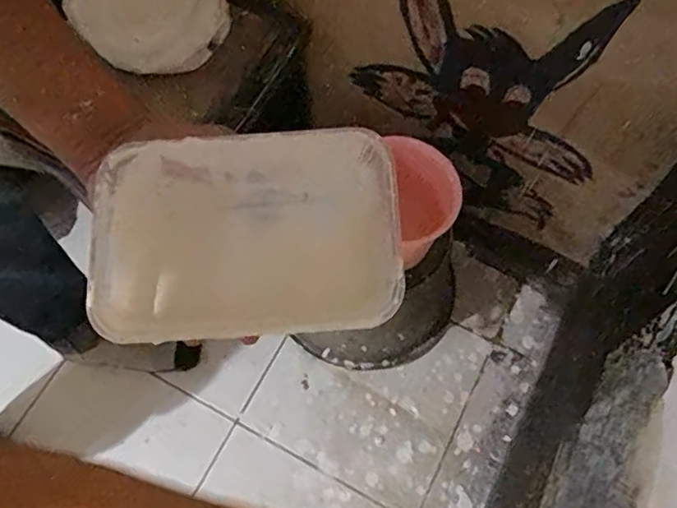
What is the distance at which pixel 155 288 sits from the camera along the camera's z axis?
1.117 feet

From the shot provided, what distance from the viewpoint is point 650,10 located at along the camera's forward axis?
489 mm

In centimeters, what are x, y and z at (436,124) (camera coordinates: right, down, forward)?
(12.6, -16.6, 73.1)

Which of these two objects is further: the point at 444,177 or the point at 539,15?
the point at 444,177

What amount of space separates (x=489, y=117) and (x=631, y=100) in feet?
0.498

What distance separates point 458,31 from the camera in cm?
60.0

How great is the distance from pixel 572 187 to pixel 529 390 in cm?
32.7

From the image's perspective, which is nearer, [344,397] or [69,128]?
[69,128]

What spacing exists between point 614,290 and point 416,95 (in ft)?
1.167

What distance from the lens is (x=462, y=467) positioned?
32.47 inches

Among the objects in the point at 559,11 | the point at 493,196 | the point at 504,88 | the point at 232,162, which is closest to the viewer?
the point at 232,162

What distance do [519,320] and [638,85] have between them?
0.435 m

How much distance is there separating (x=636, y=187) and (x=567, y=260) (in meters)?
0.206

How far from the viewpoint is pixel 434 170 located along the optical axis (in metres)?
0.642

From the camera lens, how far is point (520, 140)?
68.8 centimetres

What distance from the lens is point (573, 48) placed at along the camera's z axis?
1.830ft

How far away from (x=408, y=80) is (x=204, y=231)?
41.9 centimetres

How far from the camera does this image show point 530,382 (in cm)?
86.9

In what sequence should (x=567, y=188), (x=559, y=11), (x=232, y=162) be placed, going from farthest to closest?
(x=567, y=188) > (x=559, y=11) > (x=232, y=162)

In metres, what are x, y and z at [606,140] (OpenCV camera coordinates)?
(0.298, -0.126, 0.635)

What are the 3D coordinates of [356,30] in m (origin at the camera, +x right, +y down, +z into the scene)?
(0.022, -0.262, 0.670)

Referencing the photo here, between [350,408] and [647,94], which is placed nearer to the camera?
[647,94]

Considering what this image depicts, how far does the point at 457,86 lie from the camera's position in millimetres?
657
